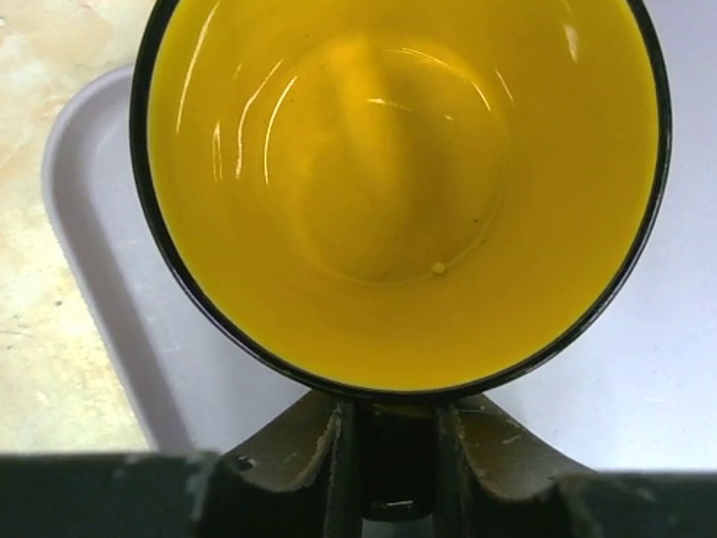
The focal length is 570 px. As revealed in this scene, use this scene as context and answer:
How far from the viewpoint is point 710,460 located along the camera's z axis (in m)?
0.209

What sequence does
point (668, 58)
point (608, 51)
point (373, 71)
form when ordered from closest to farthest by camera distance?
point (608, 51), point (373, 71), point (668, 58)

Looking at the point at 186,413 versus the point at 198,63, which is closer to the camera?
the point at 198,63

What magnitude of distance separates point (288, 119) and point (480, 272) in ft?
0.205

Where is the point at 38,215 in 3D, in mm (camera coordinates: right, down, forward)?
(-96, -16, 176)

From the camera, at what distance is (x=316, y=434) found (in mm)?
87

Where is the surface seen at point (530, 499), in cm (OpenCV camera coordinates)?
(1.3, 1.8, 4.3)

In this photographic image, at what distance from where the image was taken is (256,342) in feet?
0.316

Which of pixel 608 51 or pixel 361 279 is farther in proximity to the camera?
pixel 361 279

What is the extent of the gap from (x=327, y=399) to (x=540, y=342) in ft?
0.129

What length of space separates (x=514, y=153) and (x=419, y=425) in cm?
7.6

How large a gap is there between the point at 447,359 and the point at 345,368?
0.019 metres

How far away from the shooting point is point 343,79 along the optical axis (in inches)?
5.89

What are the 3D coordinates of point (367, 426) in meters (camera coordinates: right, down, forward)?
(0.002, 0.031, 0.111)

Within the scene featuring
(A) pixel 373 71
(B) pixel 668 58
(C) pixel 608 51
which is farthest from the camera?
(B) pixel 668 58

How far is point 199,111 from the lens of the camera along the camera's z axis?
0.354 ft

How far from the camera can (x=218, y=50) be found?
0.350 ft

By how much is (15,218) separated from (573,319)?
162 millimetres

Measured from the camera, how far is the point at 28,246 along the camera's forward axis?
177 millimetres

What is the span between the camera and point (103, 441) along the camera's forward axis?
19.1 centimetres

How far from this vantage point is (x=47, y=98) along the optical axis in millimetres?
170

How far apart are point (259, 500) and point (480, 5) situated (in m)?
0.109

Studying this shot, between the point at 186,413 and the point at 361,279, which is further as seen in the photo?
the point at 186,413
